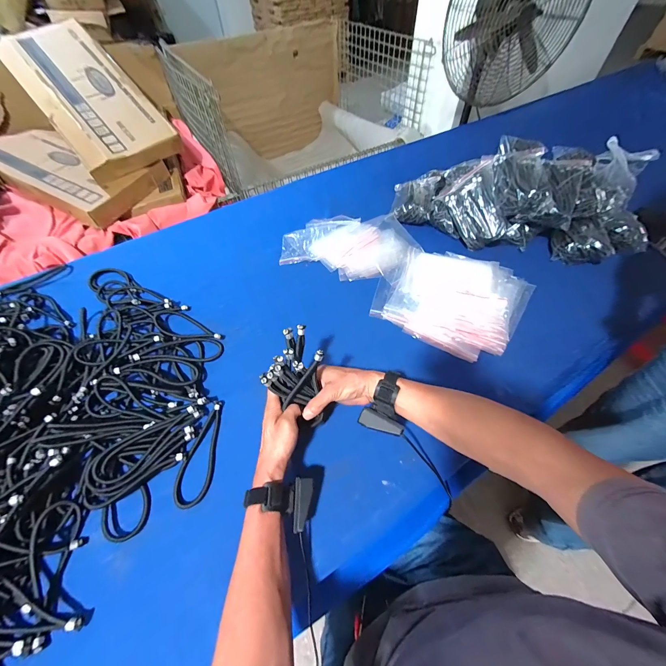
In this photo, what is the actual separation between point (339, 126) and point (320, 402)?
247.9 centimetres

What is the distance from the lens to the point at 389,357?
0.624 meters

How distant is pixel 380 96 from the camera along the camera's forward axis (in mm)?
2108

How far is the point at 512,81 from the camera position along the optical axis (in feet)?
4.102

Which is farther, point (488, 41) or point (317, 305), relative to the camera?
point (488, 41)

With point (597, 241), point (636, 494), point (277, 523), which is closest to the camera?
point (636, 494)

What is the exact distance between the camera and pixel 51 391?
54.0 centimetres

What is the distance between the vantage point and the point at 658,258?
31.48 inches

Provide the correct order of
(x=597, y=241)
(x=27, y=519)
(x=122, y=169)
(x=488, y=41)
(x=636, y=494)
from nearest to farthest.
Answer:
(x=636, y=494)
(x=27, y=519)
(x=597, y=241)
(x=488, y=41)
(x=122, y=169)

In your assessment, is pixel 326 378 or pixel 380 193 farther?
pixel 380 193

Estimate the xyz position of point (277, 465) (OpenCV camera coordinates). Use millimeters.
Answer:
(-81, 194, 413)

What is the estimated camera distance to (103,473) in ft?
1.581

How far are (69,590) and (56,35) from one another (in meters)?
2.520

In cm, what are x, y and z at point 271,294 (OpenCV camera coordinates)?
(-16.2, -10.0, 74.2)

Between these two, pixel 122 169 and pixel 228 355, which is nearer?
pixel 228 355

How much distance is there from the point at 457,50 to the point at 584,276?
113.1 cm

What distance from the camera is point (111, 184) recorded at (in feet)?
4.239

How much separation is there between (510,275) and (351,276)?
40.1 centimetres

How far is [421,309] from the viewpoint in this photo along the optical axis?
0.661 m

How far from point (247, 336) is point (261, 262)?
0.260 metres

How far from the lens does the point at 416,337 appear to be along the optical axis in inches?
24.48

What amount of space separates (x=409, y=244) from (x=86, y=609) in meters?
0.922

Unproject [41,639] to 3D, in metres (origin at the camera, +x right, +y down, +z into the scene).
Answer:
(-0.392, 0.413, 0.382)
